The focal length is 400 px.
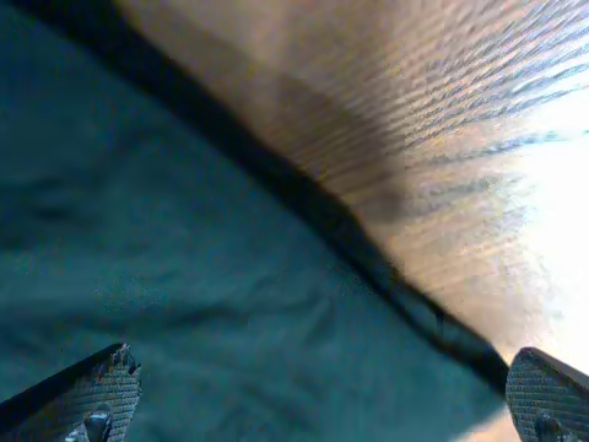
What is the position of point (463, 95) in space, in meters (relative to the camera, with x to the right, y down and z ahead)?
(0.048, -0.036, 0.110)

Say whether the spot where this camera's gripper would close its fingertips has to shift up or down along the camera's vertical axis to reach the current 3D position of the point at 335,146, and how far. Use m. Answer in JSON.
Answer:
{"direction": "up", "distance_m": 0.059}

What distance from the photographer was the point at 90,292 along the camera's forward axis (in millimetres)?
192

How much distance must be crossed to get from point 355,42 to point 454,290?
3.64 inches

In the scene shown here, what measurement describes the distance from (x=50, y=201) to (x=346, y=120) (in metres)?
0.13

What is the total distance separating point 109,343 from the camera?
203mm

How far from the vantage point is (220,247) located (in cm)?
16.2

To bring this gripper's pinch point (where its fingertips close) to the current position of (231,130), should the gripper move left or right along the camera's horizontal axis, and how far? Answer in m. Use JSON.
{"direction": "left", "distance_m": 0.028}

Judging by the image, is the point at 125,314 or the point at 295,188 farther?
the point at 125,314

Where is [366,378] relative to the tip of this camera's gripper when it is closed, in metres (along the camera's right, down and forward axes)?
(0.025, 0.035, 0.080)

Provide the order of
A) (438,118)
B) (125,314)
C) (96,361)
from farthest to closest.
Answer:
(125,314) > (438,118) > (96,361)

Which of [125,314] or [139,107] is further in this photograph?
[125,314]

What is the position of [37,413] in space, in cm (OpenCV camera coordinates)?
(-4.1, 3.0, 6.6)

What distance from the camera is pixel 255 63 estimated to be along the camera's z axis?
0.407 feet

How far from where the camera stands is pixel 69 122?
0.15m

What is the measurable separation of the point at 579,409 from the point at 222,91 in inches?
4.88

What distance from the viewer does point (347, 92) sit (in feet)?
0.39

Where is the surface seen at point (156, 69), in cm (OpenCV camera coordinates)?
(-4.5, -5.0, 13.4)

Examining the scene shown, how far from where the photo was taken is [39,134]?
0.16 m

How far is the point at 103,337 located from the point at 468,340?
0.17m

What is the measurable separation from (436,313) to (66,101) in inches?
6.22

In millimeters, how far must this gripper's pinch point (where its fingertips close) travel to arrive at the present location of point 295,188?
66

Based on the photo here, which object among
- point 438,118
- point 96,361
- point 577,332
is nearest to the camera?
point 96,361

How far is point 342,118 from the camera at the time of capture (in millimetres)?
124

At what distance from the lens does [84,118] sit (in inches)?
5.91

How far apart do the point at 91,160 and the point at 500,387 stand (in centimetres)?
18.7

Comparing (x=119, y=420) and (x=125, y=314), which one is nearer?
(x=119, y=420)
